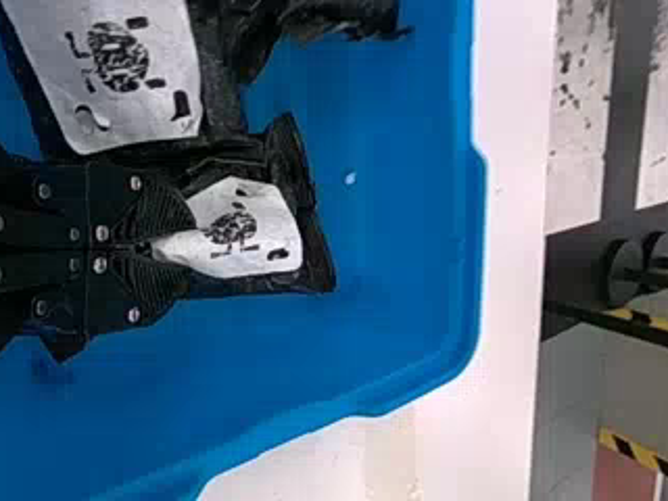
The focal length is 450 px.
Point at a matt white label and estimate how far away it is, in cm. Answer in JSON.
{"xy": [245, 245], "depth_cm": 18.6}
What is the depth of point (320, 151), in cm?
26.2
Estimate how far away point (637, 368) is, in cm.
207.2
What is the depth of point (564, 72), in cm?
162.3
